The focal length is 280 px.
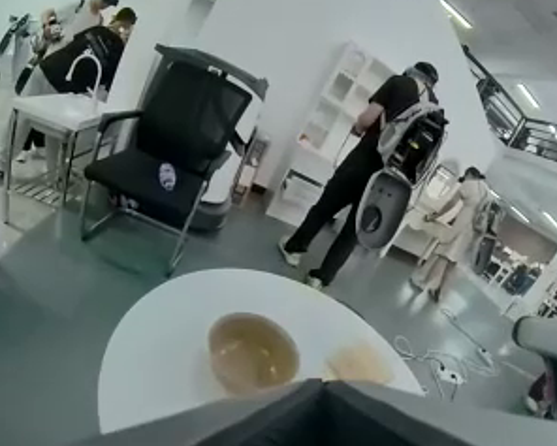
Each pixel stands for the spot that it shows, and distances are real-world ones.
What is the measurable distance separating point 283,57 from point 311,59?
0.290 metres

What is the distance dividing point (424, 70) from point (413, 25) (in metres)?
1.750

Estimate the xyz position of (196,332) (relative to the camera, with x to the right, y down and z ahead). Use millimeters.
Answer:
(-114, 147, 368)

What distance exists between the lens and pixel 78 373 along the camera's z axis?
0.809 m

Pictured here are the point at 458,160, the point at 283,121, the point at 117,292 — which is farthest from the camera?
the point at 458,160

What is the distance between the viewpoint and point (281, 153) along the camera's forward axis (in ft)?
10.177

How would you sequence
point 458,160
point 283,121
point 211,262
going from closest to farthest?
1. point 211,262
2. point 283,121
3. point 458,160

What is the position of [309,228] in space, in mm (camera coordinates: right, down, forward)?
(225, 40, 2058)

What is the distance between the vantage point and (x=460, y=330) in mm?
2395

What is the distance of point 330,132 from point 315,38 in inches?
39.13

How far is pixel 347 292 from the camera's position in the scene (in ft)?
7.036

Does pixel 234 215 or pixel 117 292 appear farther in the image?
pixel 234 215

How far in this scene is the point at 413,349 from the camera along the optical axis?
178.5 cm

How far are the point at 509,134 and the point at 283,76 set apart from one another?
5.766 meters

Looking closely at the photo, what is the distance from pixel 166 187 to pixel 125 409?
3.722 ft

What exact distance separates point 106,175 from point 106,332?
0.624 metres

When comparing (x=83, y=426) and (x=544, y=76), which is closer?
(x=83, y=426)

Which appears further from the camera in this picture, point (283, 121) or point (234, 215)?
point (283, 121)

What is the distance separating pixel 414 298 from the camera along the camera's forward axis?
2.633 meters

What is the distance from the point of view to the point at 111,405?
234 millimetres

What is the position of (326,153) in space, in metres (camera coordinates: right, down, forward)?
(0.504, -0.757, 2.984)

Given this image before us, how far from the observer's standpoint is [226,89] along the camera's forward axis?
148.3cm

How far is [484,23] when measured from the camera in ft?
16.646
